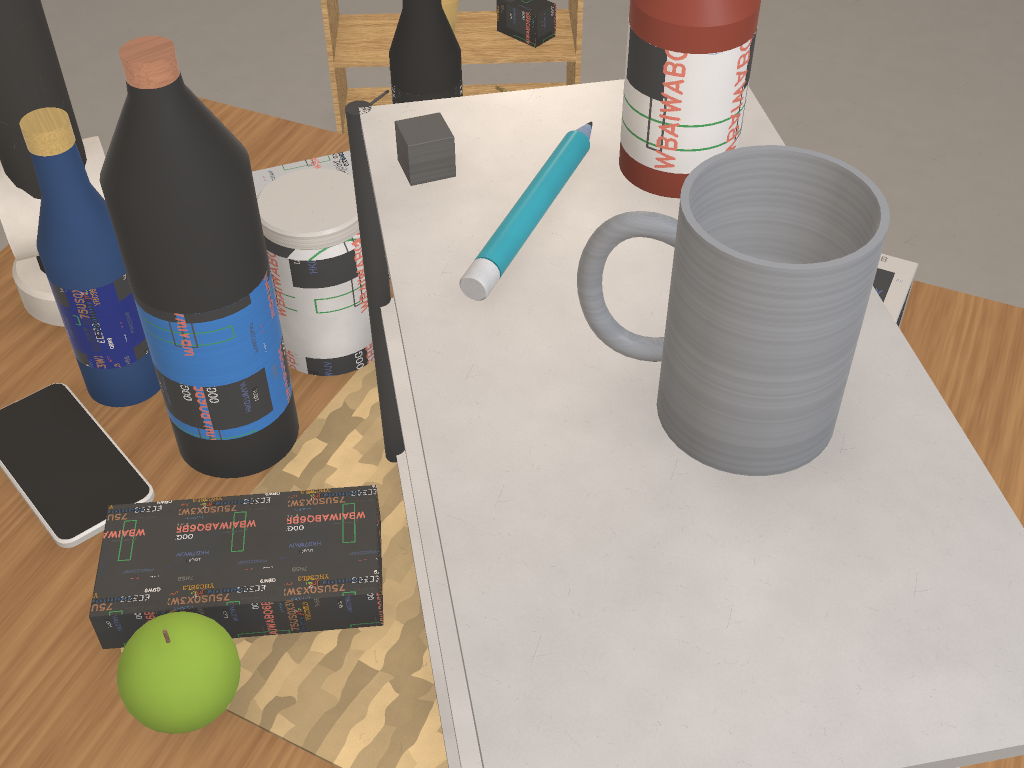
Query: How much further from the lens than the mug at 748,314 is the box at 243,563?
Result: 13.3 in
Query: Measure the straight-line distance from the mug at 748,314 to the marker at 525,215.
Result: 7.1 in
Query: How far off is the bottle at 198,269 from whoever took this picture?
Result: 28.6 in
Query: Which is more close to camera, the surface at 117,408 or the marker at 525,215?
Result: The marker at 525,215
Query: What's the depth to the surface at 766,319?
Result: 16.6 in
